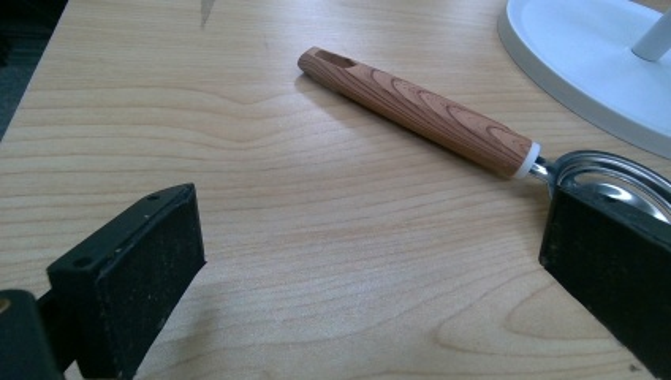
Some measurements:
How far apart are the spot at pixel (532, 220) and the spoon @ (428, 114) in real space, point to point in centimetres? 6.5 centimeters
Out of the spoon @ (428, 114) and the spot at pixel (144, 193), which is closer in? the spot at pixel (144, 193)
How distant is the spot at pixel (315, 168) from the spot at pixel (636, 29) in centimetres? 30.8 centimeters
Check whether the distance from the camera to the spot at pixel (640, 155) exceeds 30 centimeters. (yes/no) no
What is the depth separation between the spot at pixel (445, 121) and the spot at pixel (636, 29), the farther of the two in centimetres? 12.3 centimeters
